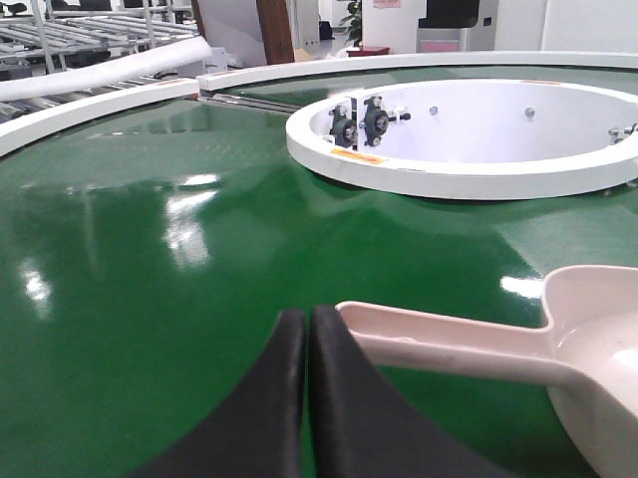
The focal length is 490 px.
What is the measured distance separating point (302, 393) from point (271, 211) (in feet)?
1.64

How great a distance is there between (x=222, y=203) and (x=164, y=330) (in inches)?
9.97

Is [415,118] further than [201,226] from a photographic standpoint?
Yes

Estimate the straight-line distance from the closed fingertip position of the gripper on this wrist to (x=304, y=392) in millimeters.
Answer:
18

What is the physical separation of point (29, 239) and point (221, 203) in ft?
0.72

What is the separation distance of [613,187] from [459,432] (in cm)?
44.1

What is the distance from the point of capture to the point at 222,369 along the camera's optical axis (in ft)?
1.13

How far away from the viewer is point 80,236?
55.7 centimetres

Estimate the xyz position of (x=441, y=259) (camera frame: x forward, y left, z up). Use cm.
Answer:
(46.2, -12.8, -3.9)

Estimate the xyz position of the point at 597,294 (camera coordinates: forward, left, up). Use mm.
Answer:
(351, -208, -54)

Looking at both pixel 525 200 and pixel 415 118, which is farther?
pixel 415 118

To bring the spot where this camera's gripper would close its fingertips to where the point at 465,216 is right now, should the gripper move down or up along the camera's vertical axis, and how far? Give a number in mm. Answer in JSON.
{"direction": "up", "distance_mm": 32}

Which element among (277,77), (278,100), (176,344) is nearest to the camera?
(176,344)

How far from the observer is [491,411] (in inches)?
11.71

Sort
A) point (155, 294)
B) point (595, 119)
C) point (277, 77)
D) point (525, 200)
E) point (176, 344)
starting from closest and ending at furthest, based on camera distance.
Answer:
point (176, 344), point (155, 294), point (525, 200), point (595, 119), point (277, 77)

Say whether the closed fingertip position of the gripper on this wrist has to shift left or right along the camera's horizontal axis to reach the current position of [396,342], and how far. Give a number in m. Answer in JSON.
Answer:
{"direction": "right", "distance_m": 0.040}

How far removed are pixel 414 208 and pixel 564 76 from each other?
1027 millimetres

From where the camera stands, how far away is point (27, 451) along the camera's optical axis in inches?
11.43

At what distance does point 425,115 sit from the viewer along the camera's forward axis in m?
1.10

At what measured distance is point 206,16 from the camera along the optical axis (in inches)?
85.07

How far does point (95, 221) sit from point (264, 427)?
1.904 ft

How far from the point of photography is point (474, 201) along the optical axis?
576 mm

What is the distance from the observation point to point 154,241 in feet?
1.75

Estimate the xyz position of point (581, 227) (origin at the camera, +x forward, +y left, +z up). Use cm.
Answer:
(50.2, -28.2, -0.9)

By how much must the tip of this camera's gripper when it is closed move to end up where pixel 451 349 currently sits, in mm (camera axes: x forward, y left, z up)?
(102, -66, -29)

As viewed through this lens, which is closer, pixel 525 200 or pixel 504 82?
pixel 525 200

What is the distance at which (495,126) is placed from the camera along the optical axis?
3.550 ft
